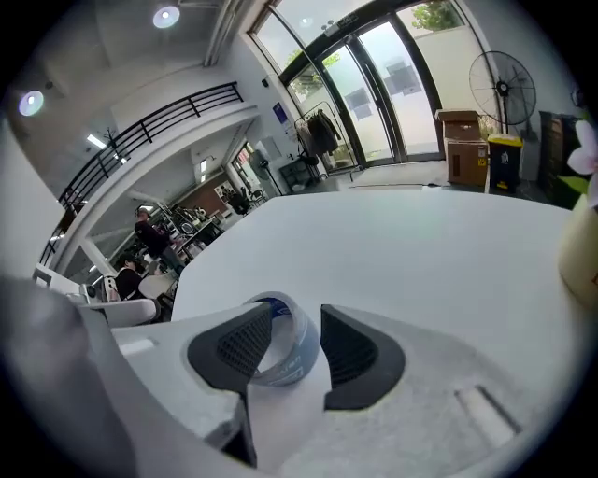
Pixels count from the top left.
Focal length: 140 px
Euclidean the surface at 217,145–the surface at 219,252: 5.05 metres
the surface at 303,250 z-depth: 0.26 metres
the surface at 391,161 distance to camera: 2.09 metres
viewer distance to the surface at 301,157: 2.98 metres
